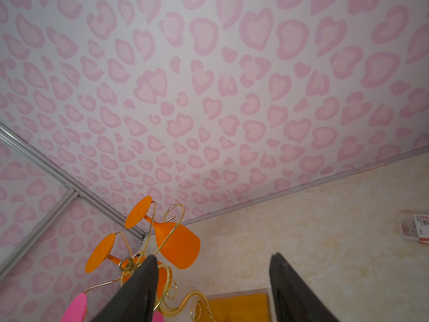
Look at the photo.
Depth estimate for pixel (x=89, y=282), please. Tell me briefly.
The camera is separated from pixel (x=89, y=282) by 0.744 m.

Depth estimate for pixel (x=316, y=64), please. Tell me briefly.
The camera is separated from pixel (x=316, y=64) by 0.419 m.

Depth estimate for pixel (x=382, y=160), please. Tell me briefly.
The camera is separated from pixel (x=382, y=160) by 0.522 m.

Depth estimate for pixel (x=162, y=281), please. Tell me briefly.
The camera is separated from pixel (x=162, y=281) by 0.397 m.

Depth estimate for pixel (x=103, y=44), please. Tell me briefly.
The camera is separated from pixel (x=103, y=44) by 0.464 m.

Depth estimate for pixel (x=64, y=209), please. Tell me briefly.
The camera is separated from pixel (x=64, y=209) by 0.747 m.

